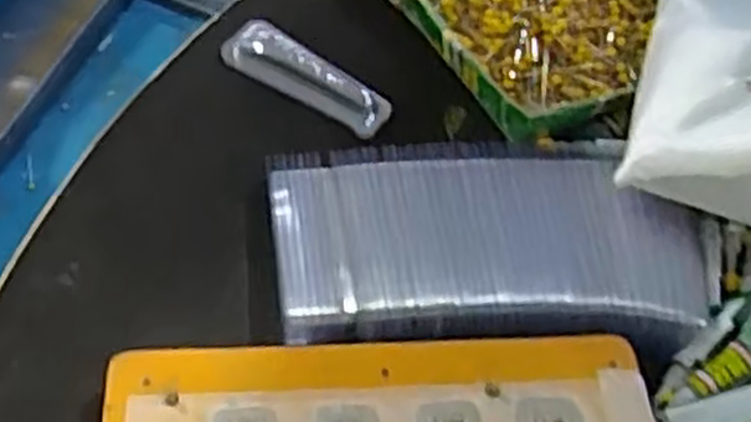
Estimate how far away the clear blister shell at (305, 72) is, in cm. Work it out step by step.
Endpoints: (232, 35), (388, 121)
True span ≈ 10.4 cm
Span in pixels = √((388 - 232)² + (121 - 35)²) = 178 px
Focal length ≈ 920 px
Depth = focal length · true span / span in pixels = 920 · 10.4 / 178 = 53.8 cm
